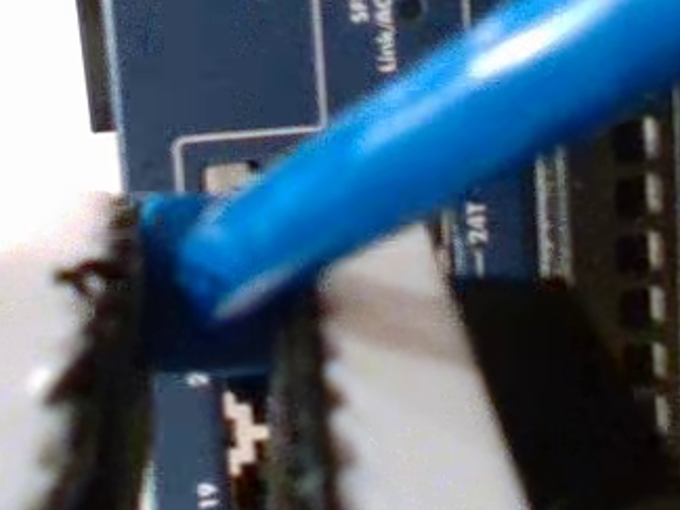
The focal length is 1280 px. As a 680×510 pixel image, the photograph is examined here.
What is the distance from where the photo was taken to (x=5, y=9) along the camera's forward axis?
205.1cm

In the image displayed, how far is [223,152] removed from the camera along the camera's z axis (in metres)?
0.135

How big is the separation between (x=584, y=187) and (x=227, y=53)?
0.039 m

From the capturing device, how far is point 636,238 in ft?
0.422

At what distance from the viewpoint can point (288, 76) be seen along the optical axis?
0.438 feet

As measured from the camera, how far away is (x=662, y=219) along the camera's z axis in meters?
0.128

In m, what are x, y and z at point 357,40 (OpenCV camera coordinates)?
(0.002, -0.022, 0.133)

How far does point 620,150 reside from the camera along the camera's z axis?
0.416ft

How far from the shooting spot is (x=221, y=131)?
0.440 feet

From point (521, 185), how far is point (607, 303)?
1.6cm

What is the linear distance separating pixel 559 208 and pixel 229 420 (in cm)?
4.2

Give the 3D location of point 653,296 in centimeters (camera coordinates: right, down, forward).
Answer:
(3.1, 0.4, 12.9)

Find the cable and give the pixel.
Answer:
(546, 57)

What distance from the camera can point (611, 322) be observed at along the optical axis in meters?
0.129
